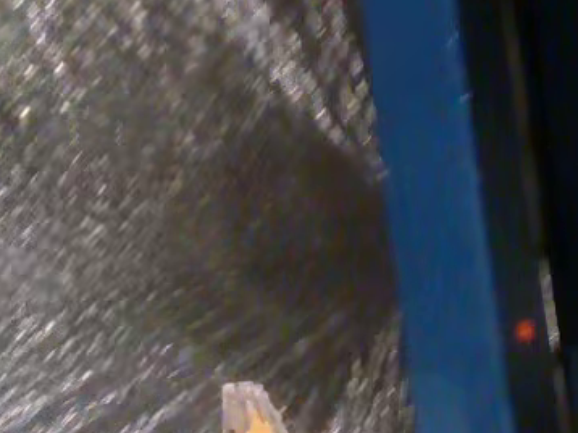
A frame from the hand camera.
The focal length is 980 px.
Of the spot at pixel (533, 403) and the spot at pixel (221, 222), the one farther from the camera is the spot at pixel (533, 403).
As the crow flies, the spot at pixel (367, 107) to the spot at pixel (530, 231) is 116 mm.
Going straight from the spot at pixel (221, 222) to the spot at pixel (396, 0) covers 169 mm.
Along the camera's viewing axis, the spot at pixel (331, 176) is 472 mm out.
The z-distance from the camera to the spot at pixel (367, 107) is 483 mm.
